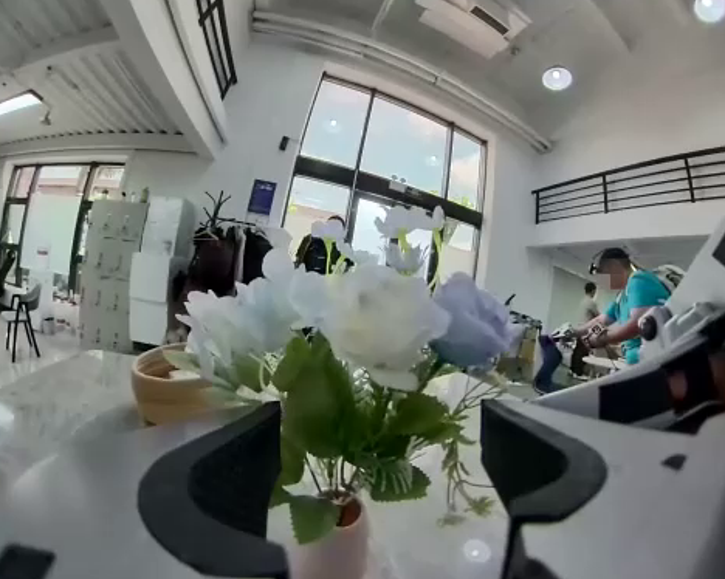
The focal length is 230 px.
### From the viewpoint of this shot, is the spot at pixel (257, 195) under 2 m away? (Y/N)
N.

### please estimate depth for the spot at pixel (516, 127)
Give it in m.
3.66

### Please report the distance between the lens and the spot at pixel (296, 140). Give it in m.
3.01

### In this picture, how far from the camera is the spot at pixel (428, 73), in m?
3.07

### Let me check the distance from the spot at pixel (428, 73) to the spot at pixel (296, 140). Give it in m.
2.60

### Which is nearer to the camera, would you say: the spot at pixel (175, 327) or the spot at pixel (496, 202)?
spot at pixel (175, 327)

